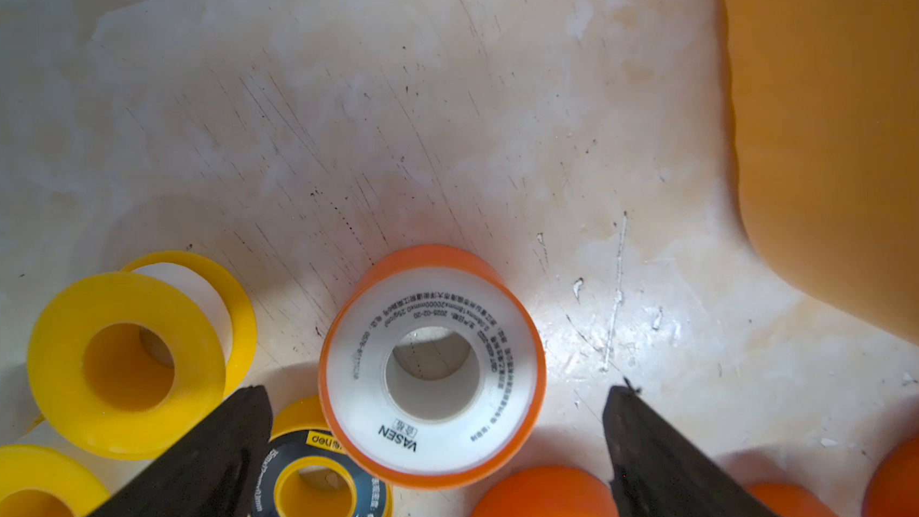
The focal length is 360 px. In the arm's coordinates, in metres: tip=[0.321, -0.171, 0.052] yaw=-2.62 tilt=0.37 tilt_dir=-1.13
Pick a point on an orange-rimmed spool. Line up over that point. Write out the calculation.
Orange-rimmed spool: at (429, 435)
Where the gripper would land: (424, 339)
Error right in the picture ≈ 0.001 m
Error up in the picture ≈ -0.020 m
Picture right, in the arm's axes = (cos(yaw), sin(yaw)) = (cos(-2.62), sin(-2.62)) = (-0.867, -0.498)
Picture up, in the arm's axes = (-sin(yaw), cos(yaw)) = (0.498, -0.867)
Move = error right × picture right + error up × picture up = 0.001 × (-0.867, -0.498) + (-0.020) × (0.498, -0.867) = (-0.011, 0.017) m
Goal = tip + move = (0.321, -0.171) + (-0.011, 0.017) = (0.310, -0.154) m
Length of the move = √((-0.011)² + 0.017²) = 0.02025 m
Lined up to begin with (within 0.02 m)? 0.02025 ≥ 0.02, so no
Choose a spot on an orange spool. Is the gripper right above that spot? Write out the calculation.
Orange spool: at (551, 502)
Where the gripper would land: (424, 339)
Error right in the picture ≈ 0.045 m
Error up in the picture ≈ -0.051 m
Picture right, in the arm's axes = (cos(yaw), sin(yaw)) = (cos(-2.62), sin(-2.62)) = (-0.867, -0.498)
Picture up, in the arm's axes = (-sin(yaw), cos(yaw)) = (0.498, -0.867)
Move = error right × picture right + error up × picture up = 0.045 × (-0.867, -0.498) + (-0.051) × (0.498, -0.867) = (-0.064, 0.022) m
Goal = tip + move = (0.321, -0.171) + (-0.064, 0.022) = (0.257, -0.149) m
Length of the move = √((-0.064)² + 0.022²) = 0.068 m
Lined up (within 0.02 m)? 0.068 ≥ 0.02, so no
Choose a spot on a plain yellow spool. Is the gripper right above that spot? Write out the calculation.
Plain yellow spool: at (119, 403)
Where the gripper would land: (424, 339)
Error right in the picture ≈ -0.094 m
Error up in the picture ≈ -0.007 m
Picture right, in the arm's axes = (cos(yaw), sin(yaw)) = (cos(-2.62), sin(-2.62)) = (-0.867, -0.498)
Picture up, in the arm's axes = (-sin(yaw), cos(yaw)) = (0.498, -0.867)
Move = error right × picture right + error up × picture up = -0.094 × (-0.867, -0.498) + (-0.007) × (0.498, -0.867) = (0.078, 0.053) m
Goal = tip + move = (0.321, -0.171) + (0.078, 0.053) = (0.399, -0.118) m
Length of the move = √(0.078² + 0.053²) = 0.094 m
Lined up (within 0.02 m)? 0.094 ≥ 0.02, so no
